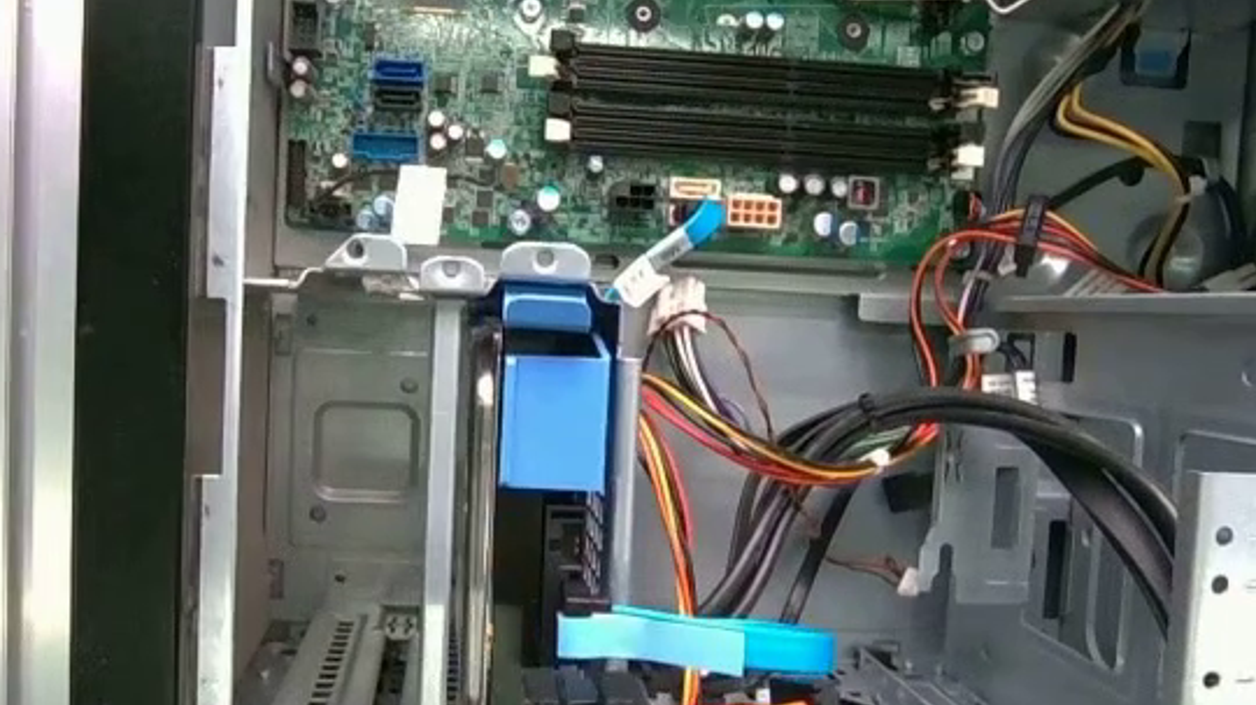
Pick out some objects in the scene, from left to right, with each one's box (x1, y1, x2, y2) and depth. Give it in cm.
blue plastic drive bracket: [498, 333, 612, 493], 18.0 cm
black RAM slot: [551, 33, 951, 114], 31.0 cm
blue pull tab: [558, 605, 835, 677], 16.6 cm
black RAM slot: [570, 100, 949, 172], 31.0 cm
blue pull tab: [605, 198, 728, 307], 27.4 cm
black cable bundle: [702, 389, 1177, 628], 22.7 cm

